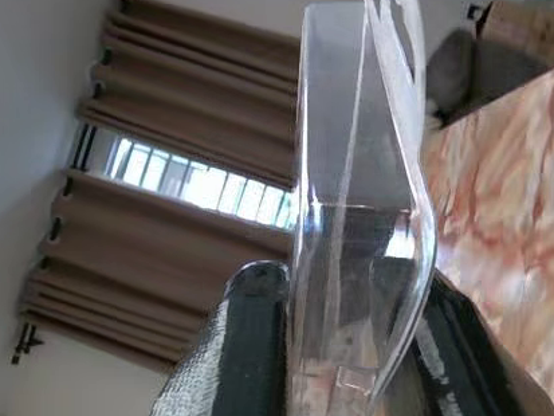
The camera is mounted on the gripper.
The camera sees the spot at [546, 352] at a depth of 29.4 cm.
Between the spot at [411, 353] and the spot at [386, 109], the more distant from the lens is the spot at [386, 109].
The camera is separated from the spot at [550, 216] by 34.8 cm.
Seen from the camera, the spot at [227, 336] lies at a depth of 7.0 cm.
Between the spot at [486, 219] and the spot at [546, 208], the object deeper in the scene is the spot at [486, 219].
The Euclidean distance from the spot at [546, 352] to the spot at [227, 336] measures 28.1 cm.
